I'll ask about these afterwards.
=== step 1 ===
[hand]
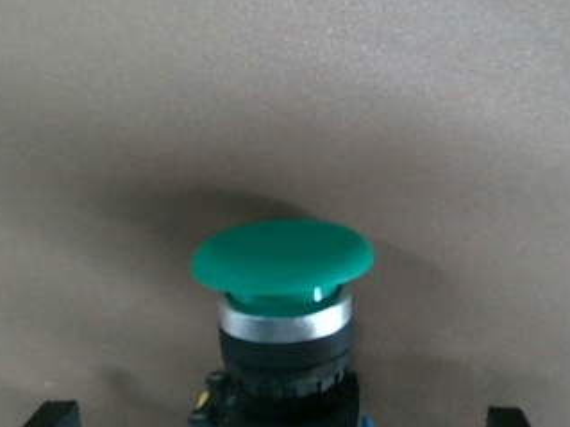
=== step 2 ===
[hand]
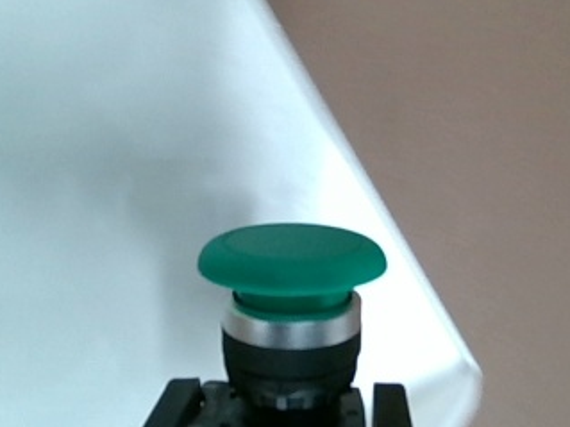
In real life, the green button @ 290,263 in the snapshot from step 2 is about 38 mm long.
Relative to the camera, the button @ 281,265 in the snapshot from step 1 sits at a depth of 139 mm.
